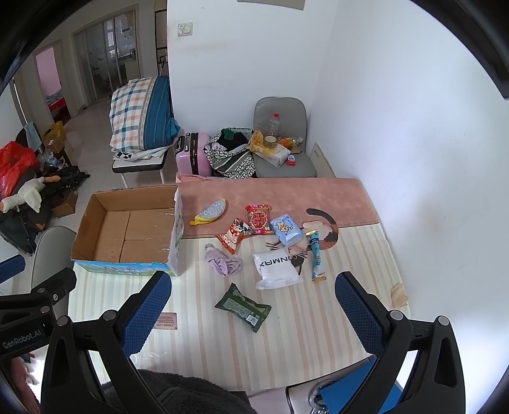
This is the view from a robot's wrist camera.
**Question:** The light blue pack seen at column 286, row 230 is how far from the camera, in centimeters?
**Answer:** 59.4 cm.

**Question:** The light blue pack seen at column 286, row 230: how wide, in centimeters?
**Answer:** 7.3 cm.

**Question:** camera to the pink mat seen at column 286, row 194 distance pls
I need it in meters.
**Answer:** 0.717 m.

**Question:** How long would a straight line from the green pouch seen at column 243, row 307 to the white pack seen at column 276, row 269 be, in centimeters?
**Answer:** 13.2 cm.

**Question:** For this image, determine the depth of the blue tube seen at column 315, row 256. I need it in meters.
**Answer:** 0.567 m.

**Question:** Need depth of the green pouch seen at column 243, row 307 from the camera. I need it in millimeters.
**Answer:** 457 mm.

